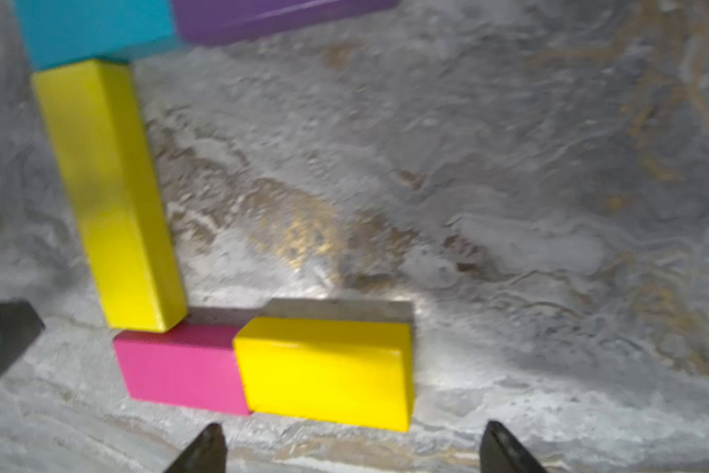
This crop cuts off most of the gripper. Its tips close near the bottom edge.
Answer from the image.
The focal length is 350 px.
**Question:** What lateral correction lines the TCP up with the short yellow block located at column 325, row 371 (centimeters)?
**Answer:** 1.1 cm to the left

